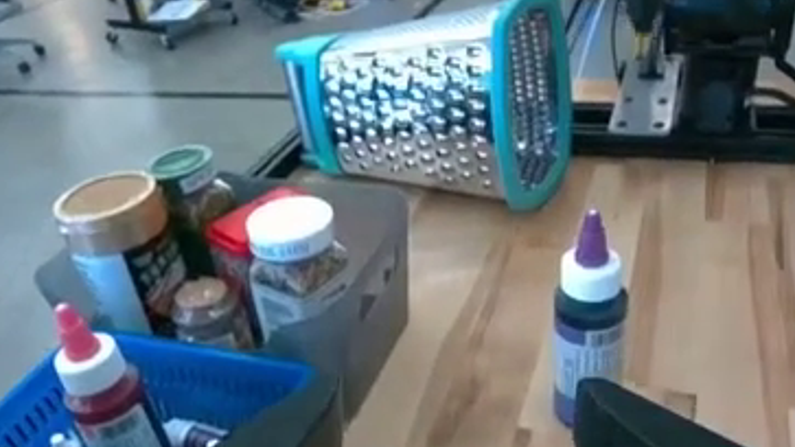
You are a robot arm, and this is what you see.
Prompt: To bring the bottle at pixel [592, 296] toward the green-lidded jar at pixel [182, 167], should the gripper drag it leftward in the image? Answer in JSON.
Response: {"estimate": "yes"}

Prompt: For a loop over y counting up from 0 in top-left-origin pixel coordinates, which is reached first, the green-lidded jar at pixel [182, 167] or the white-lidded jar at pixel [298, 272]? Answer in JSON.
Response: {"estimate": "the green-lidded jar"}

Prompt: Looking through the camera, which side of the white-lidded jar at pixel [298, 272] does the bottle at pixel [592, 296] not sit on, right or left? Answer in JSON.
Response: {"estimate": "left"}

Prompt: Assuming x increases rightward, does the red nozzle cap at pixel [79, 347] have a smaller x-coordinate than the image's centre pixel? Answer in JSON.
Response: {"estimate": "yes"}

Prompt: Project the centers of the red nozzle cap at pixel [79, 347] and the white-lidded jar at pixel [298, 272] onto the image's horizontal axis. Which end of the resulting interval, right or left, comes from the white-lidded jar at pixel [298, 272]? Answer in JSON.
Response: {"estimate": "right"}

